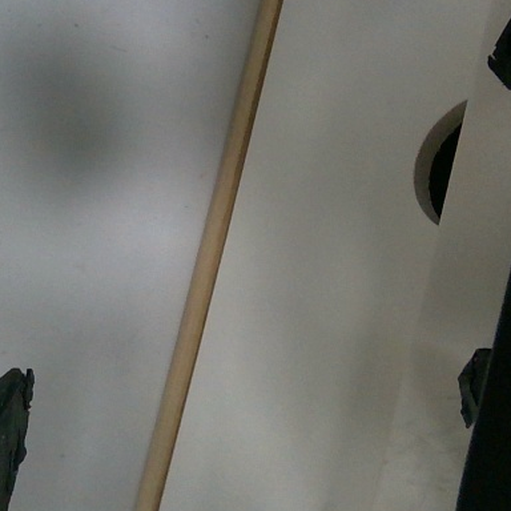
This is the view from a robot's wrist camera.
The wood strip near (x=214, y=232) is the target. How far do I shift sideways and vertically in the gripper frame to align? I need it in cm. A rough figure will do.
right by 1 cm, down by 4 cm
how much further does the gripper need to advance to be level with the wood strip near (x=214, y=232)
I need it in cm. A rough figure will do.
13 cm
